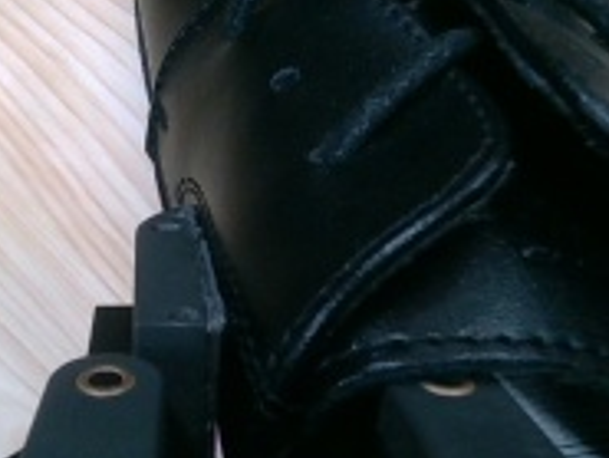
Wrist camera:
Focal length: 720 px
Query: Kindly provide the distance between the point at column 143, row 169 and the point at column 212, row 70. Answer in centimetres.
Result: About 9.2 centimetres.
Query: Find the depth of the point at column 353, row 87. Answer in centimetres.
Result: About 9.6 centimetres.
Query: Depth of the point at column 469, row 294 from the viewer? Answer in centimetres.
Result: About 8.2 centimetres.
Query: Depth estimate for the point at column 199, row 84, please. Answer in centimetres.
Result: About 13.1 centimetres.
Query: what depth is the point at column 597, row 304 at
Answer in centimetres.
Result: About 8.4 centimetres.
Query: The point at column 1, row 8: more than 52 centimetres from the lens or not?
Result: Nope.
